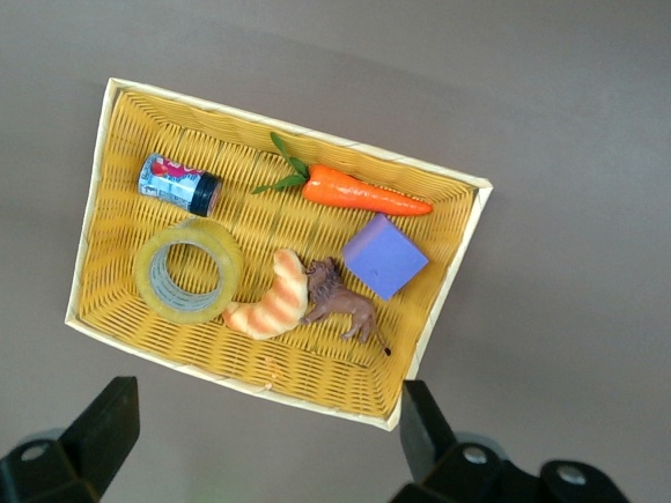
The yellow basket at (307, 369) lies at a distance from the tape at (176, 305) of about 16.8 cm.
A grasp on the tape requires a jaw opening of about 11.9 cm.
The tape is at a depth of 50.0 cm.
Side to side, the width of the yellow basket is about 38.1 cm.
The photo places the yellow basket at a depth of 52.5 cm.
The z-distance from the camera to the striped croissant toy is 50.4 cm.
